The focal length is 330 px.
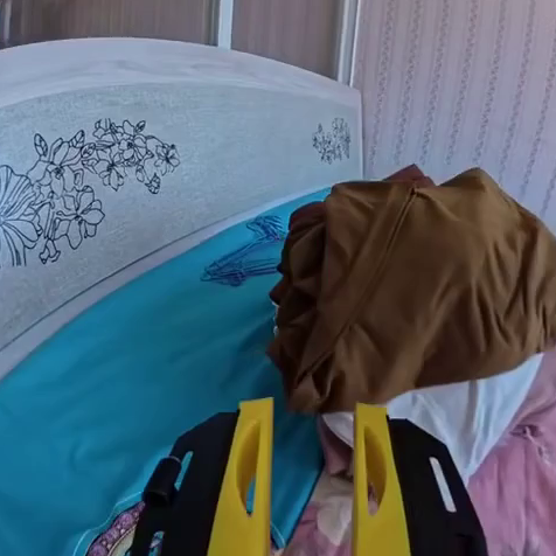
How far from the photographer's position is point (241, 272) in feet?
2.31

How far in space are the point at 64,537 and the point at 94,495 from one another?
0.06 meters

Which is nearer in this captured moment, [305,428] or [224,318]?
[305,428]

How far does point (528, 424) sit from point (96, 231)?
77.5 cm

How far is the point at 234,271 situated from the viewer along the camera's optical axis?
706 millimetres

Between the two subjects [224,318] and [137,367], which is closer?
[137,367]

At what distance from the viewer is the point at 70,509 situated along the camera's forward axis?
271 mm

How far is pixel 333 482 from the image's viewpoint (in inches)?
12.12

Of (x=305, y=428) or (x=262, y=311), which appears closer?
(x=305, y=428)

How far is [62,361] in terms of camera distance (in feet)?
1.56

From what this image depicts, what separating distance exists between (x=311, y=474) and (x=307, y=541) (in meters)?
0.08

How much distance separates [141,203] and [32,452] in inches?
18.34

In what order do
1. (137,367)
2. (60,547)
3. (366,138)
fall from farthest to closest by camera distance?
(366,138) → (137,367) → (60,547)

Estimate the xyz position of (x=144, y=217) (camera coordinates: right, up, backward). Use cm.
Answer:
(-25.8, 13.0, -63.9)

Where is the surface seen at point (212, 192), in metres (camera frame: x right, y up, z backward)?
(-0.149, 0.201, -0.767)

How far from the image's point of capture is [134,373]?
0.47 meters

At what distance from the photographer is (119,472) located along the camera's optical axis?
0.32 m

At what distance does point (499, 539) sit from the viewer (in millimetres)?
223

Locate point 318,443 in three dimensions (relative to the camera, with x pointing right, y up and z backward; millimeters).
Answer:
(48, -197, -361)

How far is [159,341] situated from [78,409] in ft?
0.56

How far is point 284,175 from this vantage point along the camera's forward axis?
0.96 metres

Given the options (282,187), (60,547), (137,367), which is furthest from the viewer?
(282,187)

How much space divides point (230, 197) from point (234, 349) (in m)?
0.44
